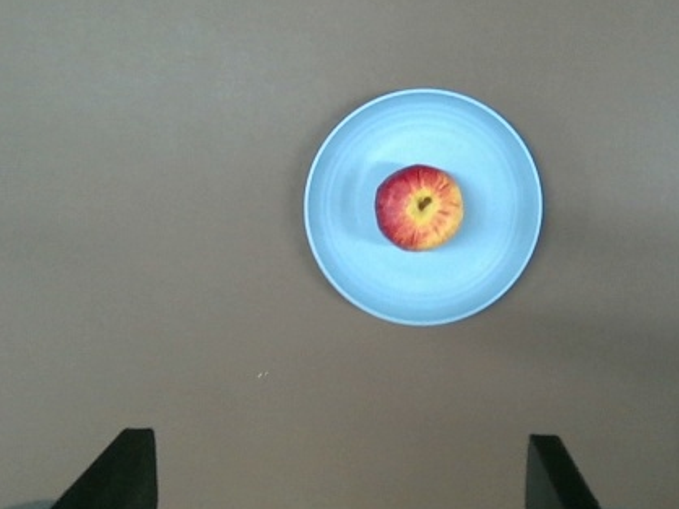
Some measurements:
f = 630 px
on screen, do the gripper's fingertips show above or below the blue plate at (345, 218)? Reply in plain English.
The gripper's fingertips appear below the blue plate at (345, 218) in the frame.
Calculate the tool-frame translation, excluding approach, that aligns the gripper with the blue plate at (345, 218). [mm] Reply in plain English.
The sideways and vertical offset from the gripper's axis to the blue plate at (345, 218) is 22 mm to the left and 41 mm up.
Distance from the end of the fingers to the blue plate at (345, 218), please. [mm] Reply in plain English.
From the fingertips, the distance to the blue plate at (345, 218) comes to 392 mm.
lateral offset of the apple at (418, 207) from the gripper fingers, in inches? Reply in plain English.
The arm's lateral step to align the jaws with the apple at (418, 207) is 1.5 in to the right.
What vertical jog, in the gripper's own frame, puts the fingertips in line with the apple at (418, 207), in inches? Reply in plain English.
The up/down move of the end effector in its own frame that lines it up with the apple at (418, 207) is 2.1 in up.
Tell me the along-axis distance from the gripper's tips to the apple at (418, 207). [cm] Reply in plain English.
To be level with the apple at (418, 207), the gripper must still advance 32.3 cm.
